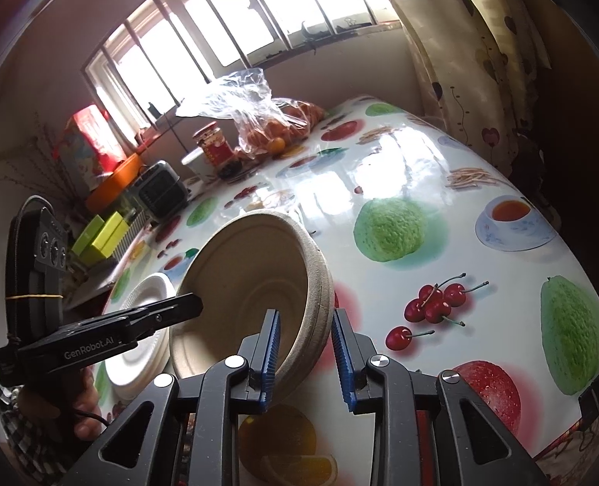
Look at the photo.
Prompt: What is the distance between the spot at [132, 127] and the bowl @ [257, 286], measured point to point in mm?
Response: 1045 mm.

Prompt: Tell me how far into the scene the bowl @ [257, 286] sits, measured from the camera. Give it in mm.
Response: 188 mm.

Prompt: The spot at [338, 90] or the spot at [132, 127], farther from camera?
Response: The spot at [132, 127].

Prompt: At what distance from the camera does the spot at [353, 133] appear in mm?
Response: 410 mm.

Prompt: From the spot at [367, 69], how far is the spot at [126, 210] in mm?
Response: 942 mm.

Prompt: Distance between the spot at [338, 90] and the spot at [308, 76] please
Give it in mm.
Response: 101 mm.

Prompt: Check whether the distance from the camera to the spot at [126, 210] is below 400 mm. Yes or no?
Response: No.

